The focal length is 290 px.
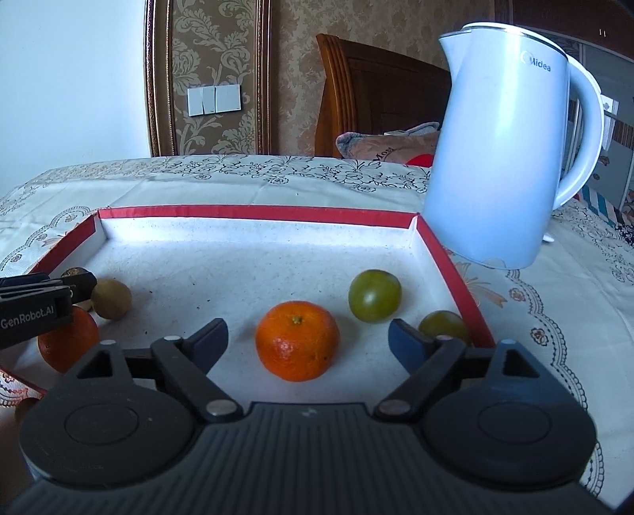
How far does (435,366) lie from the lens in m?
0.072

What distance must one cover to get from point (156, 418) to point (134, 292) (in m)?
0.187

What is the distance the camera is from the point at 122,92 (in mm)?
661

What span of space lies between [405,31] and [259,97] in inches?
37.91

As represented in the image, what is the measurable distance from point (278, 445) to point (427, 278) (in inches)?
7.87

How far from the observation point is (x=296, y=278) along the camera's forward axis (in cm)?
22.4

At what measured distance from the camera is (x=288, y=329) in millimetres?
139

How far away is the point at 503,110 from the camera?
0.649 feet

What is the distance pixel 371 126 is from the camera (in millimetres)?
1133

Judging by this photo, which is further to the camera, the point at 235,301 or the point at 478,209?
the point at 478,209

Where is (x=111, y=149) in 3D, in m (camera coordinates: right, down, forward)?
(-0.611, -0.316, 0.736)

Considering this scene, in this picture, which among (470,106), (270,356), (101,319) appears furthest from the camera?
(470,106)

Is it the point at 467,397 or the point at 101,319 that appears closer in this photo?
the point at 467,397

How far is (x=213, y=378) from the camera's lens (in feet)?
0.482

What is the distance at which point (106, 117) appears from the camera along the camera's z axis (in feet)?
2.228

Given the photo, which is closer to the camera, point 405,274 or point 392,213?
point 405,274

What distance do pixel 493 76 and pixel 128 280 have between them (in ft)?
1.188

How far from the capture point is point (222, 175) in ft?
1.431

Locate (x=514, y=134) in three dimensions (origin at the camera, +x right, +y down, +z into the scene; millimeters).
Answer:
(185, -104, 200)

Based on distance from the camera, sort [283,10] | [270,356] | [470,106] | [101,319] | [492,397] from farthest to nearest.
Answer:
[283,10] > [470,106] > [101,319] > [270,356] > [492,397]

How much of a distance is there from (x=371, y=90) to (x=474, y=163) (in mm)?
1039

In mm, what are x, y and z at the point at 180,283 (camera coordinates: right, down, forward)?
(-99, 26, 215)

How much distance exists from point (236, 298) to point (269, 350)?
0.076 m
